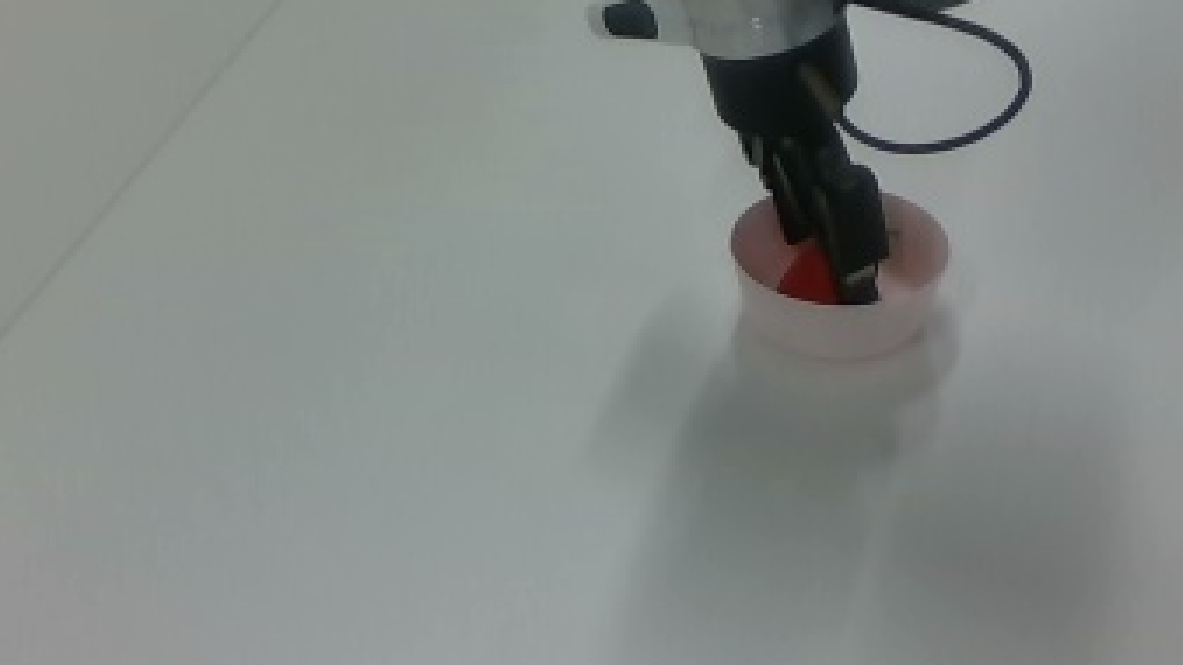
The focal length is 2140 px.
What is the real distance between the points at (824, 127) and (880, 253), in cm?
7.3
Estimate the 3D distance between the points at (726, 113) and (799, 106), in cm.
4.1
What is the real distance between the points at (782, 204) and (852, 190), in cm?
12.5
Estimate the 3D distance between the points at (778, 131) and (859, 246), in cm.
7.8
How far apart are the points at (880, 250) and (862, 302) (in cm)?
4.9
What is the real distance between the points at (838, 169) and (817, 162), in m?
0.014
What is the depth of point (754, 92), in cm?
106.1
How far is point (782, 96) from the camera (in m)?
1.058
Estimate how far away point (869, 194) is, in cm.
106.3
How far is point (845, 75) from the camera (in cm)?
106.7
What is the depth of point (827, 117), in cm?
107.0
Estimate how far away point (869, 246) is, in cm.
109.4
